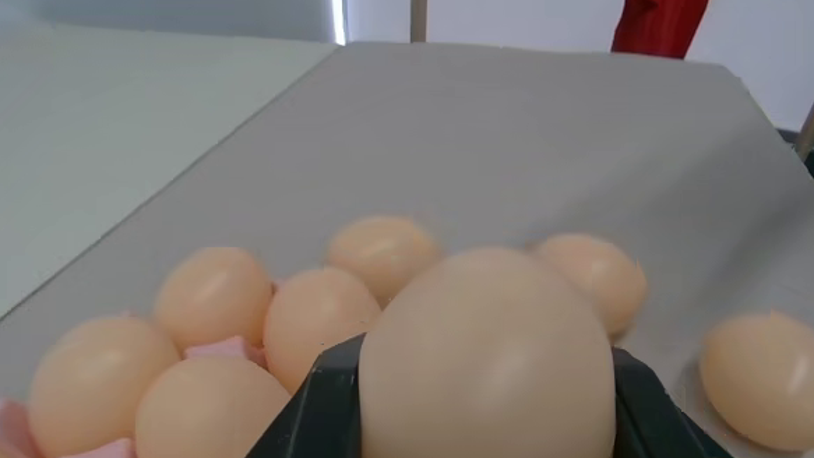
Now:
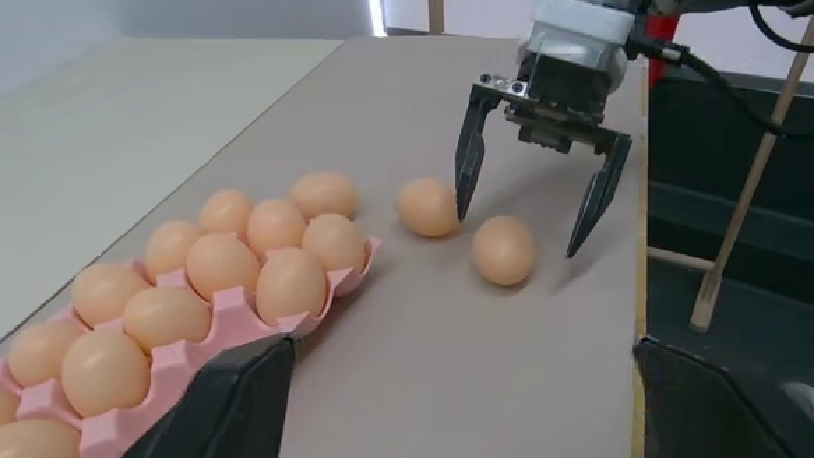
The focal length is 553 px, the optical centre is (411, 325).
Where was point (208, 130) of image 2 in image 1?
[161, 146]
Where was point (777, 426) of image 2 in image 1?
on the gripper
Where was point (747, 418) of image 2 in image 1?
on the gripper
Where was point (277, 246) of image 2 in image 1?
hidden
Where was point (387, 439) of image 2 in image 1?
out of view
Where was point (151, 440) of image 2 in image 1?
on the gripper
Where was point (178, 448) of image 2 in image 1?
on the gripper
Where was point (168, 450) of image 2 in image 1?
on the gripper
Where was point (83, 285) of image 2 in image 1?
out of view
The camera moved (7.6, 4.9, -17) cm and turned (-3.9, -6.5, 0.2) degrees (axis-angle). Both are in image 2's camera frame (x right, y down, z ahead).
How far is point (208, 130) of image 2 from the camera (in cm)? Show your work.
Same point in image 1: (161, 146)
Lens distortion: small
Without the rotation = (161, 146) rotated by (3.9, 6.5, -0.2) degrees = (228, 113)
Shift in x = 228 - 208 = 20 px
Pixels from centre = 228 - 411 = -183 px
Depth = (focal length * move right - pixels from centre * move ahead) / shift = (553 * 7.6 - (-183) * (-17)) / 20 = (4202.8 - 3111) / 20 = 1091.8 / 20 = 54.6 cm
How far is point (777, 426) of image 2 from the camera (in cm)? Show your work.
Same point in image 1: it moves with the camera, so can't triangulate
Depth: about 6.8 cm
